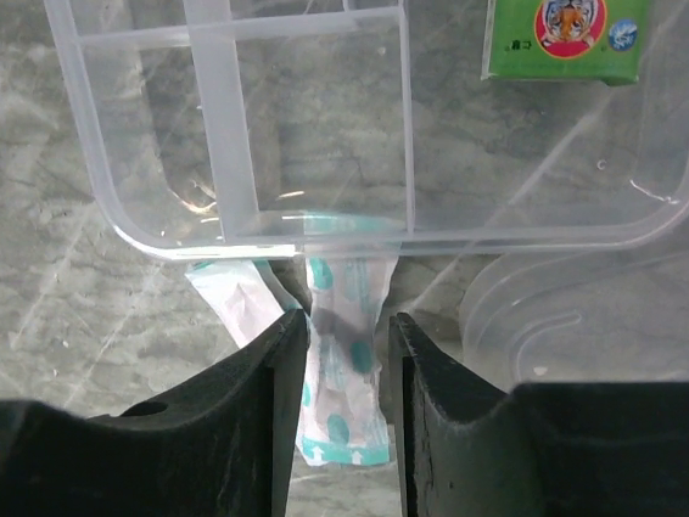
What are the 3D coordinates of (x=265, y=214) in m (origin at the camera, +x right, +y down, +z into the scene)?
(-0.025, -0.014, 0.153)

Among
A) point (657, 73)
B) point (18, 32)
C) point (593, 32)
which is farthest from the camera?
point (18, 32)

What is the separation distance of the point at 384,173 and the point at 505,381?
84 millimetres

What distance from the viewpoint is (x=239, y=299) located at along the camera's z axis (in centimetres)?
16.4

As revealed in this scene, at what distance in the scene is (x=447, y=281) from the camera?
0.15 meters

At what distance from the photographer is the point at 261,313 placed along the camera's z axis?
0.17 meters

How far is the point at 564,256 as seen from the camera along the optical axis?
14.6 cm

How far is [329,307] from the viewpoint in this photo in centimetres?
16.0

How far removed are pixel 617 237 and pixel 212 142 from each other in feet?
0.41

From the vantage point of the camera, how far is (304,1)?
0.13m

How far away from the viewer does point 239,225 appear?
0.15 m

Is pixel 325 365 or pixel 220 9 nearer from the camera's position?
pixel 220 9

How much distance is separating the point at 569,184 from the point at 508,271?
32mm

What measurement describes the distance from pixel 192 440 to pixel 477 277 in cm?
11.0

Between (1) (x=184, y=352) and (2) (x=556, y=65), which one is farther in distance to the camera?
(1) (x=184, y=352)

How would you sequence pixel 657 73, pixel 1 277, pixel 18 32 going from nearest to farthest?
1. pixel 657 73
2. pixel 18 32
3. pixel 1 277

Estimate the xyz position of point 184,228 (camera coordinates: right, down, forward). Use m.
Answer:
(-0.052, -0.010, 0.159)

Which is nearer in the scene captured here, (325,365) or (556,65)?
(556,65)

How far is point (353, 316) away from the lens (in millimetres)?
161

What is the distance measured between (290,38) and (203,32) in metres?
0.03

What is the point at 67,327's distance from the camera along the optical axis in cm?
18.1

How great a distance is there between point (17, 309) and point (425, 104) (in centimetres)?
16.4

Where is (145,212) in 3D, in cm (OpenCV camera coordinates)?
(-6.5, -1.5, 16.0)
